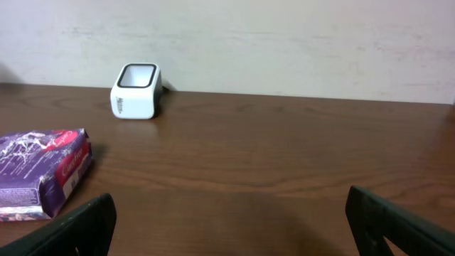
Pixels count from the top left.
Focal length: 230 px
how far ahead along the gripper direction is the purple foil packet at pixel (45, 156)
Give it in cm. 17.4 centimetres
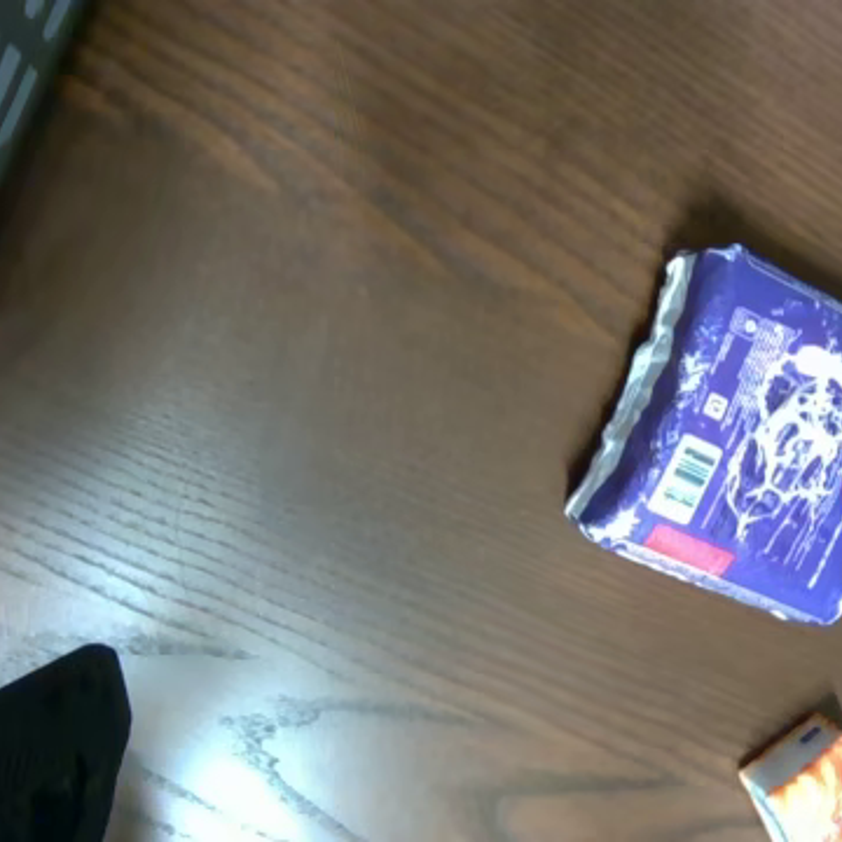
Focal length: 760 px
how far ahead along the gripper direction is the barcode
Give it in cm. 18.5 centimetres
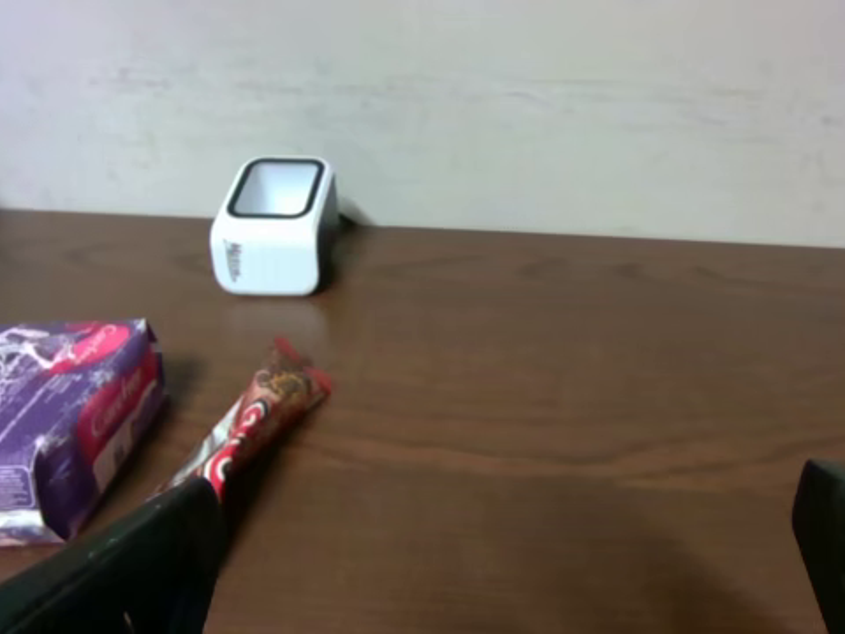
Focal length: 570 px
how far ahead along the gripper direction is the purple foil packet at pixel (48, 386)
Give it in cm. 17.4 centimetres
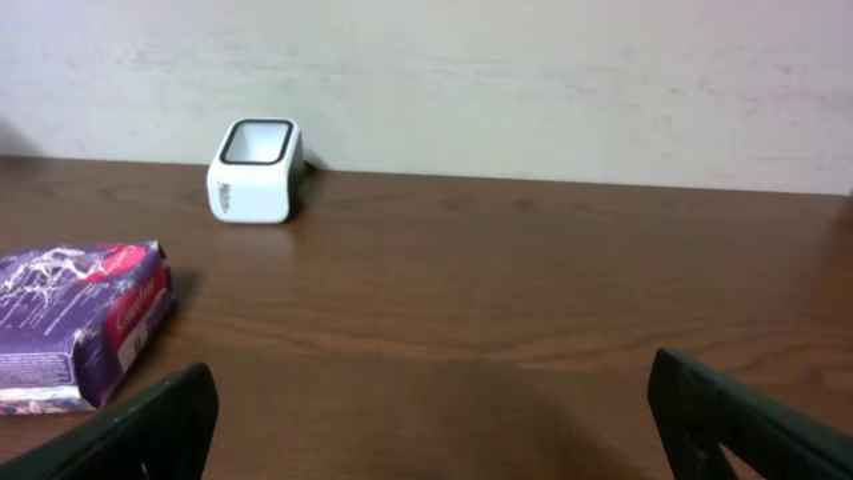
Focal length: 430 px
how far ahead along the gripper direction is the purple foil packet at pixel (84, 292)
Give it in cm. 17.4 centimetres
